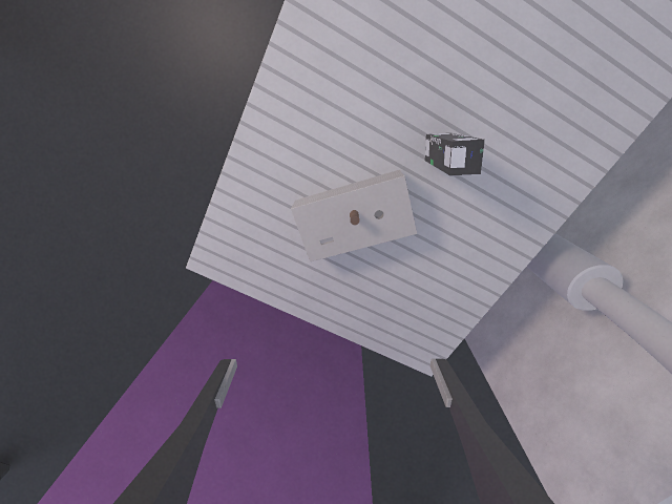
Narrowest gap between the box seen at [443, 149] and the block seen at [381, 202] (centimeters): 4.0 cm
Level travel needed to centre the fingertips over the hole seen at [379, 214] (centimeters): 6.2 cm
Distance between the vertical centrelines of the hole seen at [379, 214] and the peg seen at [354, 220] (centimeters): 3.7 cm
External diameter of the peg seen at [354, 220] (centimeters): 1.3 cm
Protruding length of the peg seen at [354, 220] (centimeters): 3.0 cm
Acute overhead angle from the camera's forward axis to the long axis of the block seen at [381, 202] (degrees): 70°
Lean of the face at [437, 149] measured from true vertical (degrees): 0°
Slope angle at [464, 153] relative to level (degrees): 0°
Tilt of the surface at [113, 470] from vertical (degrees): 0°
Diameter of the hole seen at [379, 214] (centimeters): 1.4 cm
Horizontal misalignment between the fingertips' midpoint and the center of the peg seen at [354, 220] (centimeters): 3.3 cm
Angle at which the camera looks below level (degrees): 66°
